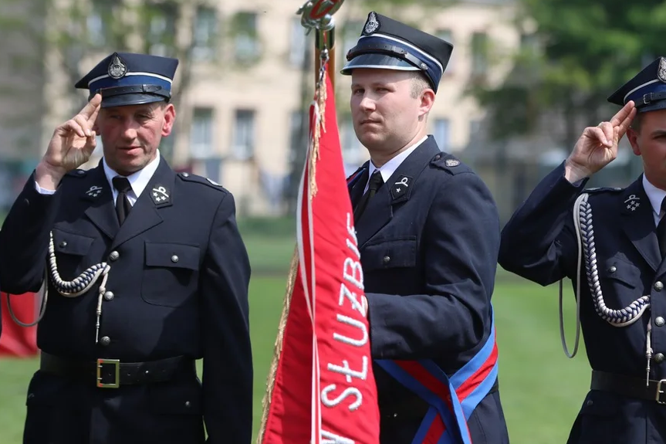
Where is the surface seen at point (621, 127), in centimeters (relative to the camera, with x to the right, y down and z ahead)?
(106, -35, 896)

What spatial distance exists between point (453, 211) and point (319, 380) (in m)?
0.92

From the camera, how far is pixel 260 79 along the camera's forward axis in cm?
7249

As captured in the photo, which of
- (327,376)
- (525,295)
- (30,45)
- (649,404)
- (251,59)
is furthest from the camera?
(30,45)

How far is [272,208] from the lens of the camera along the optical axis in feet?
227

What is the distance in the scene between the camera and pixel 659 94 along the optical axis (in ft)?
29.5

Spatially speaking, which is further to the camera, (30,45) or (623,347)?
(30,45)

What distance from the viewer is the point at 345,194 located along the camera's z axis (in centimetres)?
780

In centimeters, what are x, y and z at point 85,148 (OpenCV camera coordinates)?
(-91, -27, 891)

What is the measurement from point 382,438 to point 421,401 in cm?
20

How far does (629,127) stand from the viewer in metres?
9.12

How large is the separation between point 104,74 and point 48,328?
43.2 inches

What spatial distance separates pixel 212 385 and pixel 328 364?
5.81 feet

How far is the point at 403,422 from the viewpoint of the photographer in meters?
8.10

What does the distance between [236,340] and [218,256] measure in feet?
1.23

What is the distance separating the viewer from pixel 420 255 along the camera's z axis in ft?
26.3

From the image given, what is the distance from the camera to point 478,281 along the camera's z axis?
25.4 feet

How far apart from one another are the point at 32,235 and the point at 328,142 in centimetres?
142

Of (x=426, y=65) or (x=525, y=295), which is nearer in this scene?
(x=426, y=65)

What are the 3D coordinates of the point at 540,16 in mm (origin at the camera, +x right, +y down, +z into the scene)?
(5788, -5723, 67712)

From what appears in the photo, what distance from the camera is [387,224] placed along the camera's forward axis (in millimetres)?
8221

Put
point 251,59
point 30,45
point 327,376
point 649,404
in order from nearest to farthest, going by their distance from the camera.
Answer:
1. point 327,376
2. point 649,404
3. point 251,59
4. point 30,45

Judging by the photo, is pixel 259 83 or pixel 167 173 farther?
pixel 259 83
